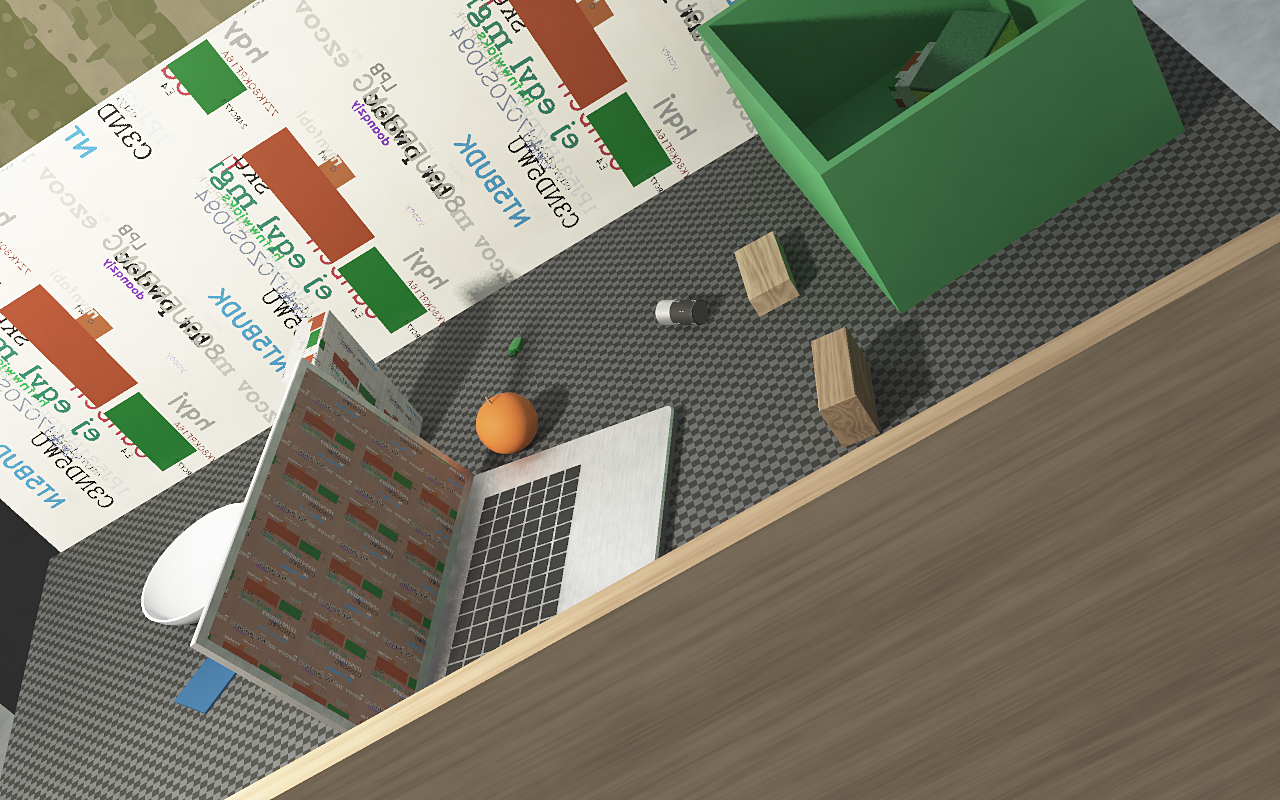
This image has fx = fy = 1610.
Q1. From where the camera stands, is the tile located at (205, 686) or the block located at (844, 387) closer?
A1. the block

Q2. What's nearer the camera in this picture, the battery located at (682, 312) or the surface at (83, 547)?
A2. the battery located at (682, 312)

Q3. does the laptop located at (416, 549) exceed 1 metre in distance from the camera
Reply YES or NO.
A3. YES

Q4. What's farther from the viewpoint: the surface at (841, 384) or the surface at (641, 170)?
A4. the surface at (641, 170)

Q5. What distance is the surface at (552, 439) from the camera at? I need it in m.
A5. roughly 1.6 metres

